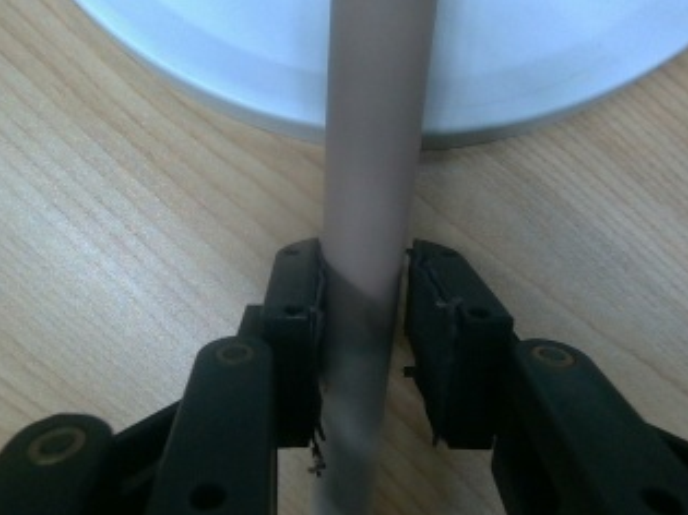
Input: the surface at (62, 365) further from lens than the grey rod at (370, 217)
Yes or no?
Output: Yes.
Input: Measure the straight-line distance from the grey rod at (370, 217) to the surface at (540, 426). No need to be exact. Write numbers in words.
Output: Four centimetres.
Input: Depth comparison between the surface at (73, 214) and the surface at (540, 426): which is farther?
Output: The surface at (73, 214).
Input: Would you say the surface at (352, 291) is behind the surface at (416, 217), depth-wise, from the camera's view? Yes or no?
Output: No.
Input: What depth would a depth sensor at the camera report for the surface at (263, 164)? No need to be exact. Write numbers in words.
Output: Twelve centimetres.
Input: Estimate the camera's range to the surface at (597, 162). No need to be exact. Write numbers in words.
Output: Twelve centimetres.
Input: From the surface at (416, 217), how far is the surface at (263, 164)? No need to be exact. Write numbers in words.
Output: Four centimetres.
